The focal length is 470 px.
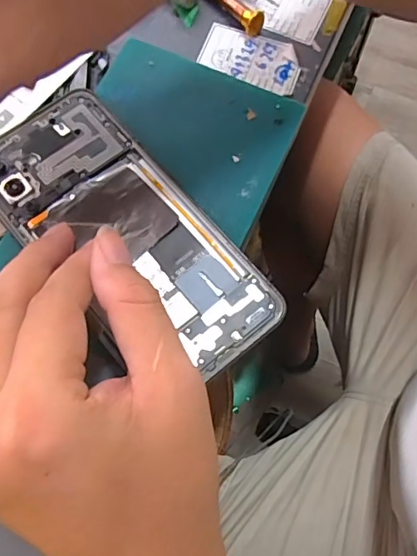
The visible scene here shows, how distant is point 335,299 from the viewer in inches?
22.04

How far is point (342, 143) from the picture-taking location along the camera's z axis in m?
0.56

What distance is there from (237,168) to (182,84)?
0.190 feet

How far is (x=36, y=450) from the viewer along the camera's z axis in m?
0.14

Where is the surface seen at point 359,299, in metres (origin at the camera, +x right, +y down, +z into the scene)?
(0.159, 0.025, 0.505)

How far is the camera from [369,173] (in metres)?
0.52

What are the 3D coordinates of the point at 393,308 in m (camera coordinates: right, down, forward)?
(0.191, 0.034, 0.492)

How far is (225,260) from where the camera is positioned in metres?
0.23

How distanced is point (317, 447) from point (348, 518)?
0.07 meters

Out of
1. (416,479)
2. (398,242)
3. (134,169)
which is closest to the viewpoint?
(134,169)

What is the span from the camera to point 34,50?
16.1 centimetres

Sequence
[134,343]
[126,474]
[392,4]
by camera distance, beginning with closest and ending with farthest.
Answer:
[126,474]
[134,343]
[392,4]

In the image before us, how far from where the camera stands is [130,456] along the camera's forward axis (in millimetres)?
149

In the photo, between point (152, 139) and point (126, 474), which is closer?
point (126, 474)

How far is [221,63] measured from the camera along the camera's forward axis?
0.30 metres

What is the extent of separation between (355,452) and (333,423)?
0.110ft

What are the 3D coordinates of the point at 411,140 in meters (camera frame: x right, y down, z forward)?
(0.491, -0.324, 1.206)

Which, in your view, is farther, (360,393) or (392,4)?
(360,393)

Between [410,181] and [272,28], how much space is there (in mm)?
282

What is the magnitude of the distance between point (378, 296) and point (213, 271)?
1.075 feet

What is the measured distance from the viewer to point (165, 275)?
0.730 feet

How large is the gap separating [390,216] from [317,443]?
0.25 m

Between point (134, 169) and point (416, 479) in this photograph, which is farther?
point (416, 479)
